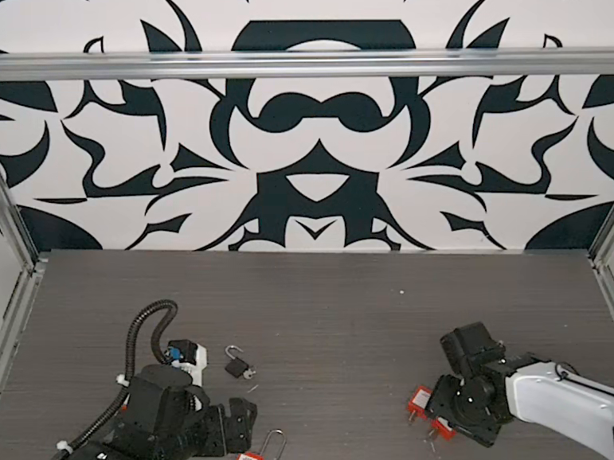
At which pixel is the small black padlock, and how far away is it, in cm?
(236, 366), 106.6 cm
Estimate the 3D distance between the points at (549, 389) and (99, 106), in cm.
84.7
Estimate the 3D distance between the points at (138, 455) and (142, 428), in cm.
3.0
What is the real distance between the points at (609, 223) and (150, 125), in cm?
91.5
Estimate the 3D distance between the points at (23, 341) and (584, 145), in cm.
109.4
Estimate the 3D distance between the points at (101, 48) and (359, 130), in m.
0.453
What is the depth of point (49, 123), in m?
1.059
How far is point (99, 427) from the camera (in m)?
0.632
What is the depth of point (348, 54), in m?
0.960
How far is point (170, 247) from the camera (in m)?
1.264
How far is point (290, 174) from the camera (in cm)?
114.3
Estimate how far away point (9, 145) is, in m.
1.092
